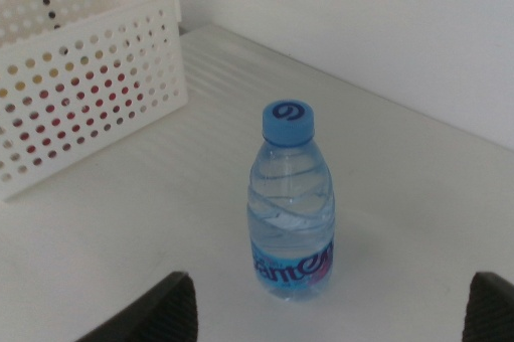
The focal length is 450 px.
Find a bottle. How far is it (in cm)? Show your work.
Pixel: (292, 201)
Endpoints: (248, 200), (334, 200)
Apparent size = 334 - 248 = 86 px
Real size ≈ 5.7 cm
Distance = focal length × real size / apparent size = 450 × 5.7 / 86 = 29.8 cm
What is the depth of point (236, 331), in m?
0.343
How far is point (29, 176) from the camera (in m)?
0.452
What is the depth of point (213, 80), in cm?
62.6
